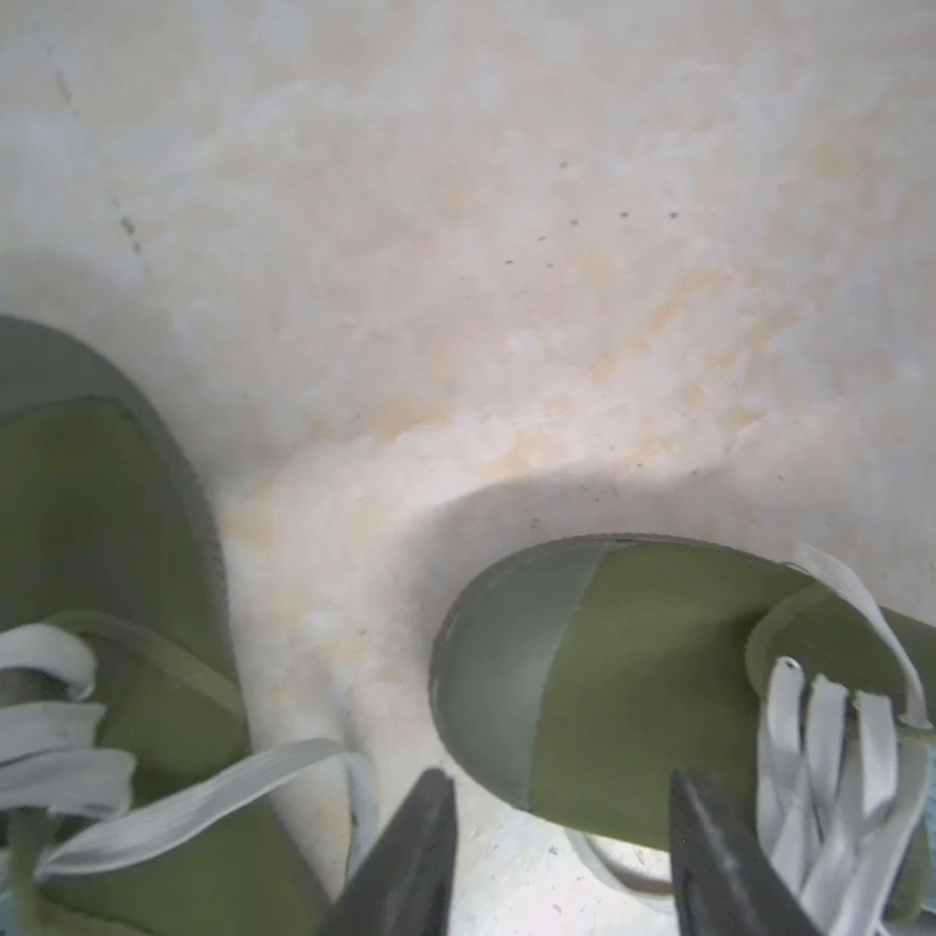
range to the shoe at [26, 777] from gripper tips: 4.1 in
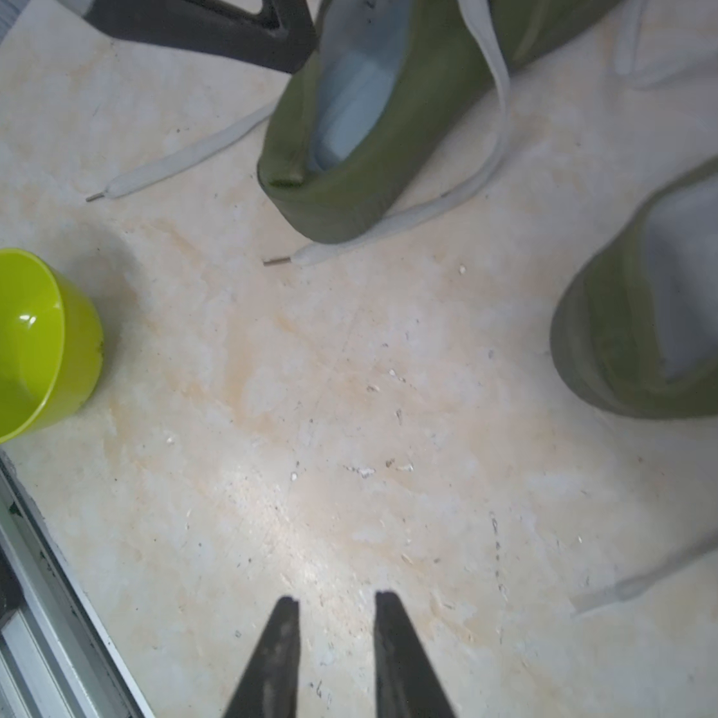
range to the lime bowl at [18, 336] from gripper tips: 12.5 in
